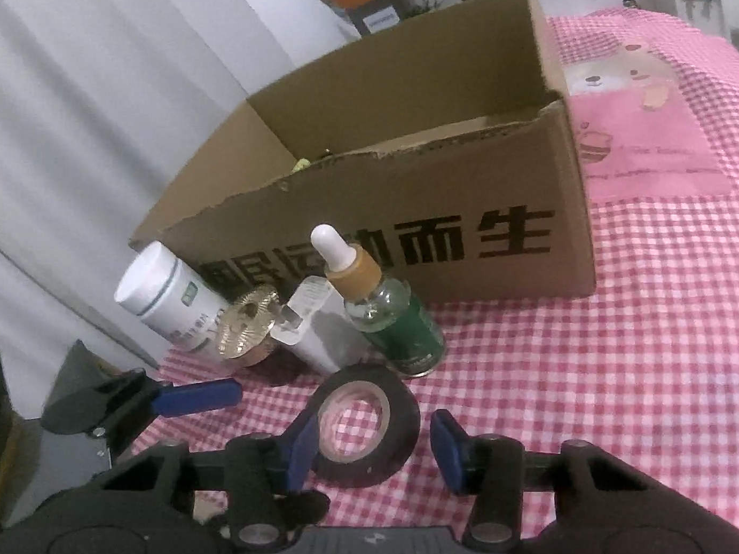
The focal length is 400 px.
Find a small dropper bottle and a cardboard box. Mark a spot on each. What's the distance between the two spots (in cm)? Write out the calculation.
Small dropper bottle: at (383, 307), depth ≈ 16.8 cm
Cardboard box: at (451, 172), depth ≈ 13.7 cm
Offset across the image ≈ 5.4 cm
Depth offset = 16.8 − 13.7 = 3.1 cm
Distance = √(offset across the image² + depth offset²) = √(5.4² + 3.1²) = 6.2 cm
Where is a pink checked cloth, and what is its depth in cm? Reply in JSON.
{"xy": [679, 370], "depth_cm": 13.5}
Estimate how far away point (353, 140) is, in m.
0.372
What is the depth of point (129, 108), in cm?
92.2
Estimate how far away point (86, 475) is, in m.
0.135
